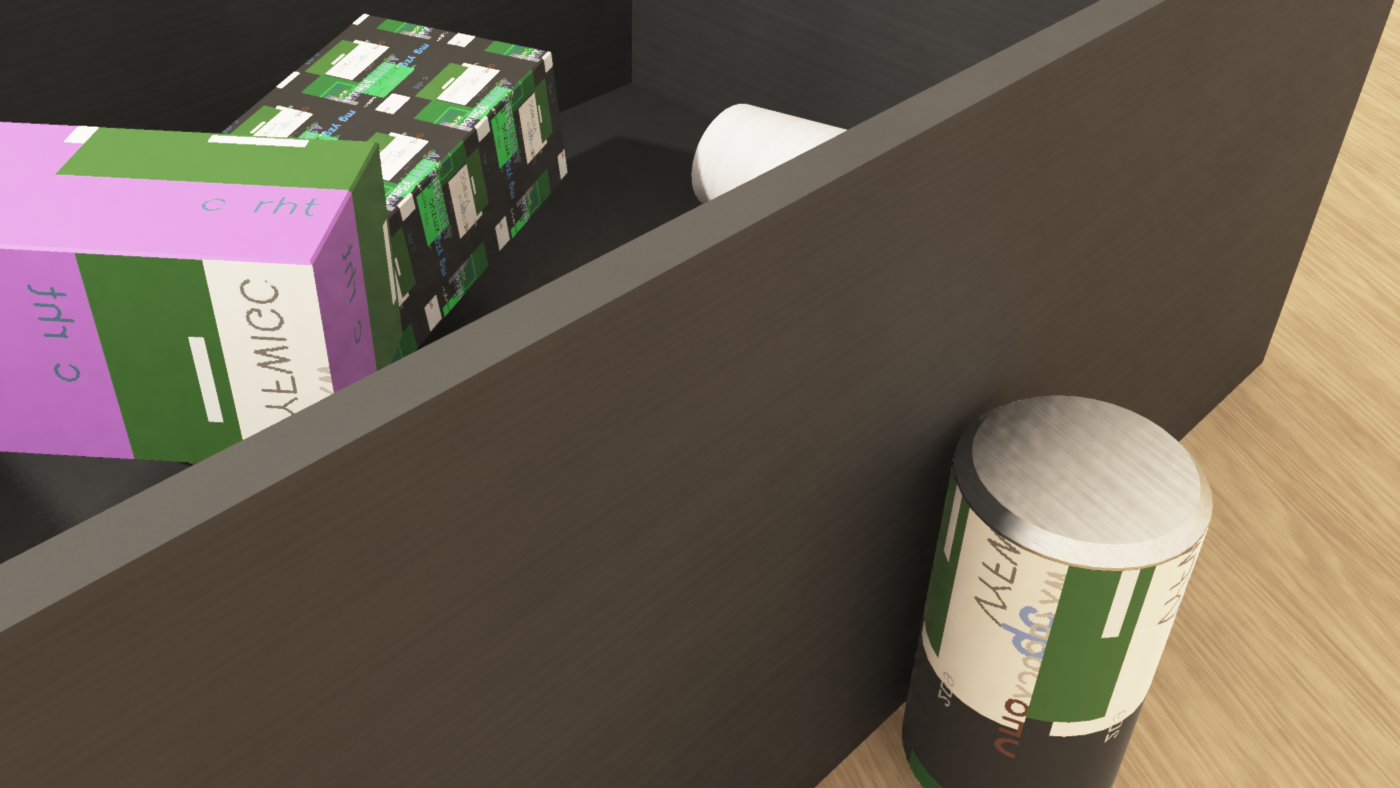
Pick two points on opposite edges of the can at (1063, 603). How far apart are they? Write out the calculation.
Real span ≈ 6.3 cm
Opposite edges: (930, 578), (1171, 625)
Span in the image = √((1171 − 930)² + (625 − 578)²) = 246 px
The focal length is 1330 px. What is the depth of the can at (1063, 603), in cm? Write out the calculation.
Depth = focal length × real span / span in the image = 1330 × 6.3 / 246 = 34.1 cm
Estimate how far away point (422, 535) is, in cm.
21.6
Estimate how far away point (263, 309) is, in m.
0.342
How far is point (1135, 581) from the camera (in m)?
0.325
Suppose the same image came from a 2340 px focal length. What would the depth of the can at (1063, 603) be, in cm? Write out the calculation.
Depth = focal length × real span / span in the image = 2340 × 6.3 / 246 = 59.9 cm
